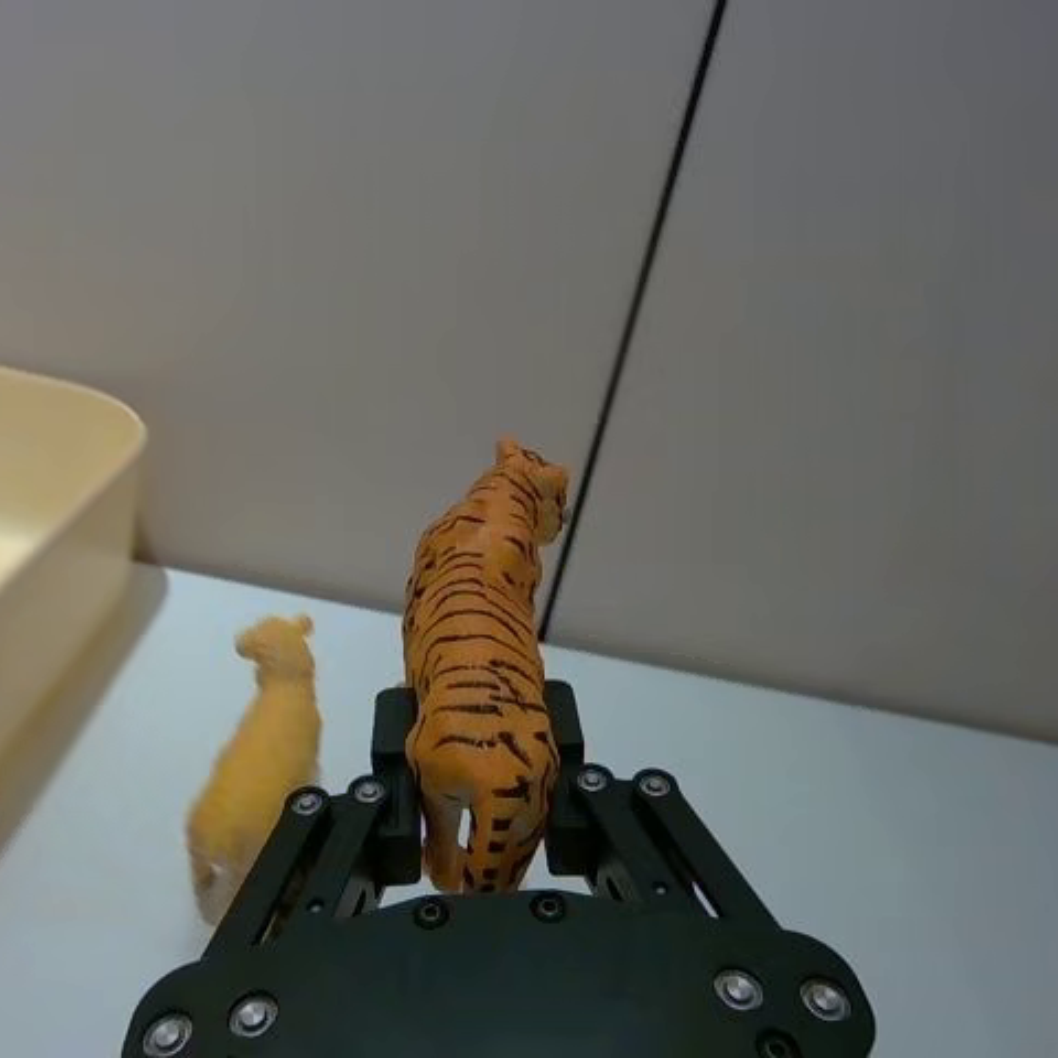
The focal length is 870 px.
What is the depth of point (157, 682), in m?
0.34
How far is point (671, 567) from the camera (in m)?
0.39
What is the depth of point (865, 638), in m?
0.40
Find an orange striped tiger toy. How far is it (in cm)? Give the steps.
Position in the image: (490, 620)
Edge pixels: (405, 663), (544, 667)
Span in the image = √((544 - 405)² + (667 - 663)²) = 139 px
Real span ≈ 2.7 cm
Distance = focal length × real span / span in the image = 870 × 2.7 / 139 = 16.9 cm
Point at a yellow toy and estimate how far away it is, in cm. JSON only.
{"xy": [261, 761], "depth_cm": 24.4}
